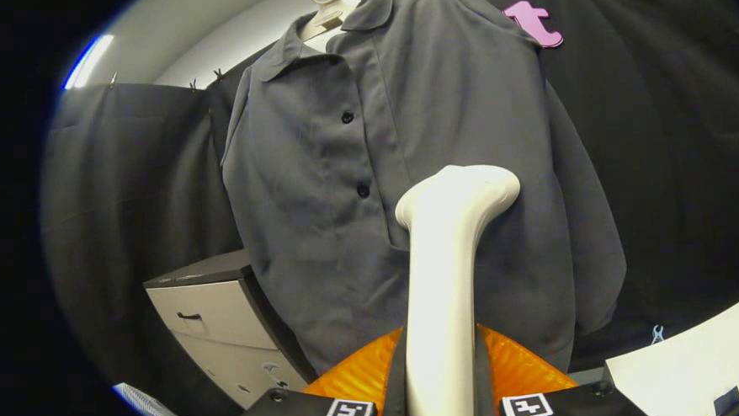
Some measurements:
Say the depth of the grey drawer cabinet at x=216, y=323.
[A] 46.4cm
[B] 22.1cm
A
Is the small blue clip at x=656, y=334 out past 30cm from the camera?
[A] Yes
[B] No
A
How far away from the viewer does the grey button-up shirt at x=414, y=156 sit?
[A] 13.9cm
[B] 52.7cm
[C] 27.1cm
C
Depth check: is the cream garment steamer at x=443, y=298 in front of the spot at pixel x=245, y=116 from the camera's point of view?
[A] No
[B] Yes
B
Looking at this photo, what's the depth of the spot at pixel x=422, y=39?
[A] 54.6cm
[B] 12.8cm
[C] 26.4cm
C
Figure out whether the spot at pixel x=625, y=360 or the spot at pixel x=350, y=370 is nearer the camera.
[A] the spot at pixel x=625, y=360
[B] the spot at pixel x=350, y=370
B
What's nearer the camera in this picture, the spot at pixel x=385, y=282 or the spot at pixel x=566, y=295?
[A] the spot at pixel x=566, y=295
[B] the spot at pixel x=385, y=282
A
